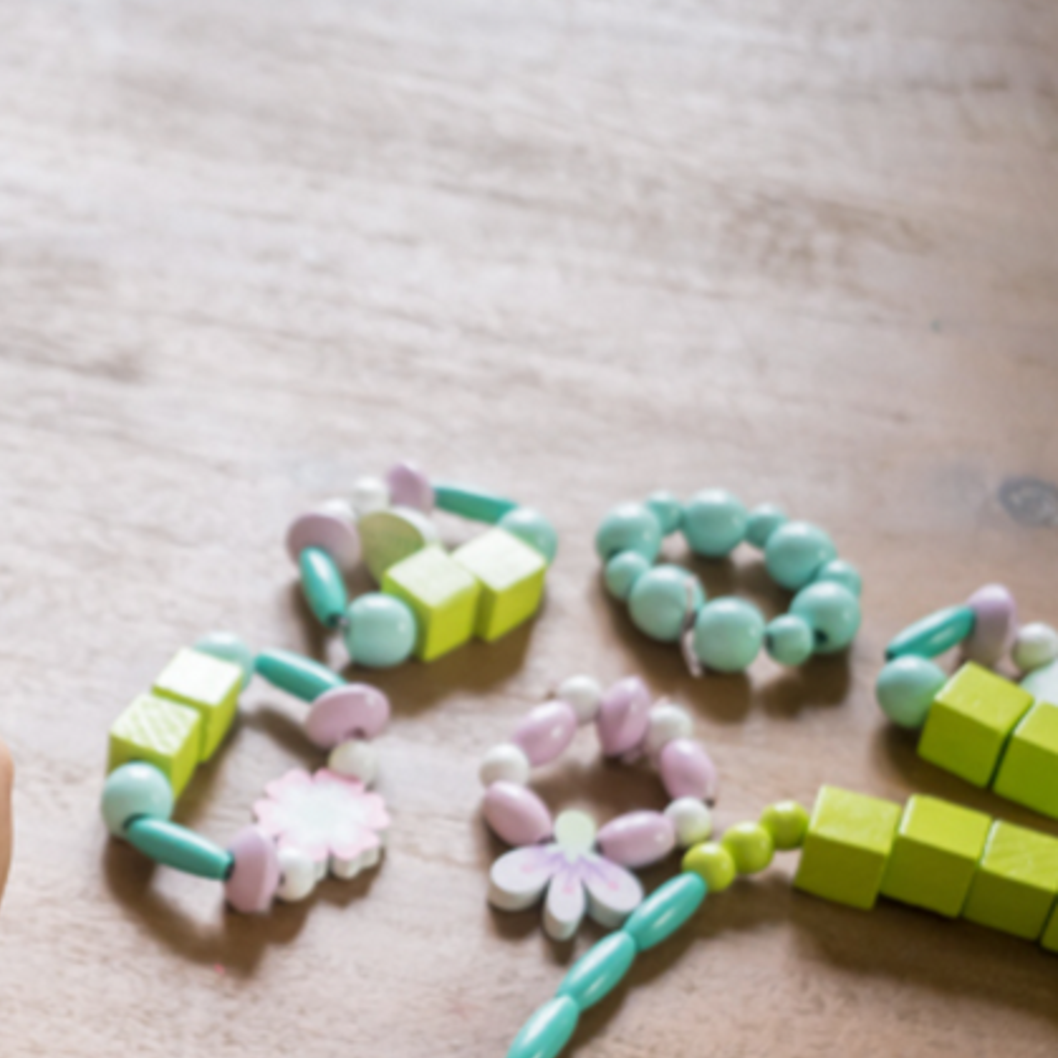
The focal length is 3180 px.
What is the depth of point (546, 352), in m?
0.58
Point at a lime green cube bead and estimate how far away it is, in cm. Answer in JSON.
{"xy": [973, 723], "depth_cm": 49.9}
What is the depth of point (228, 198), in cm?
61.0
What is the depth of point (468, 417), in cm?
56.6
